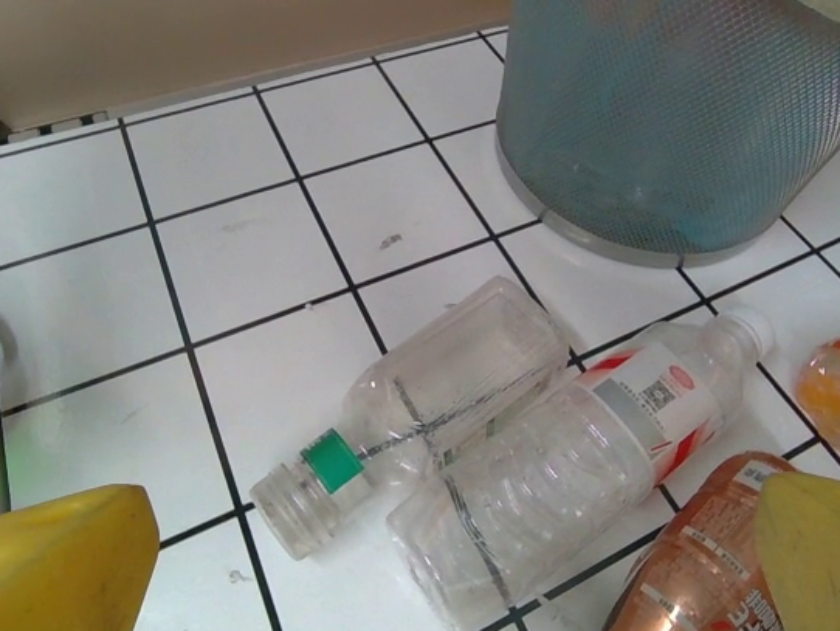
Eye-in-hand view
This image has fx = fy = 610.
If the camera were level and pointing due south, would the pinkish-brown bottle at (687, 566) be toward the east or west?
west

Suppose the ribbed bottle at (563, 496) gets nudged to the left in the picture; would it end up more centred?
yes

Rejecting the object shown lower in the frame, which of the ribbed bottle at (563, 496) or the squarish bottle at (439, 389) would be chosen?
the squarish bottle

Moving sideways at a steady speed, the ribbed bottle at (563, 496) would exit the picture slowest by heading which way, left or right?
left

